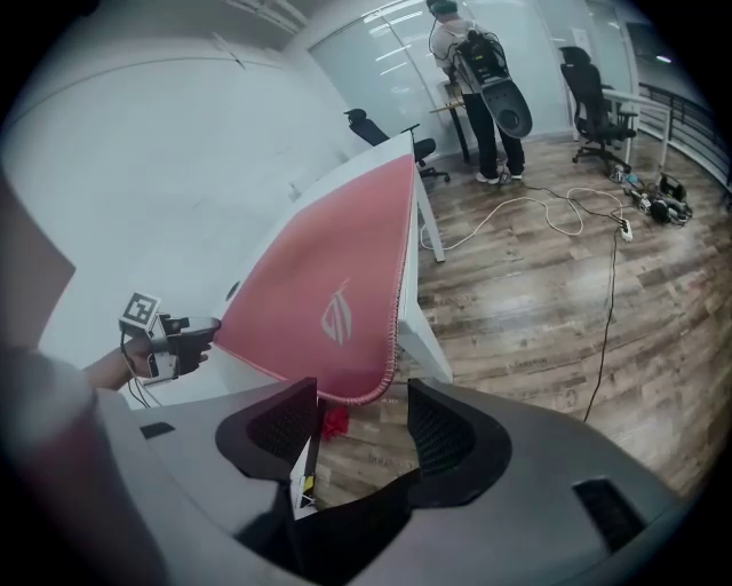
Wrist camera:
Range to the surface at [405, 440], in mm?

The camera is 589 millimetres from the surface at [405, 440].

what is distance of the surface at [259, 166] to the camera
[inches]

I'd say 30.7 inches.

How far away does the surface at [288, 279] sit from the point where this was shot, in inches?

About 9.0 inches from the camera.

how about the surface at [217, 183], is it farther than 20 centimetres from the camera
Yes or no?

Yes

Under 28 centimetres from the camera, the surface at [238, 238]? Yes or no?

No

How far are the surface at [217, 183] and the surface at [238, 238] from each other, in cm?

Best guess: 29.5 centimetres.

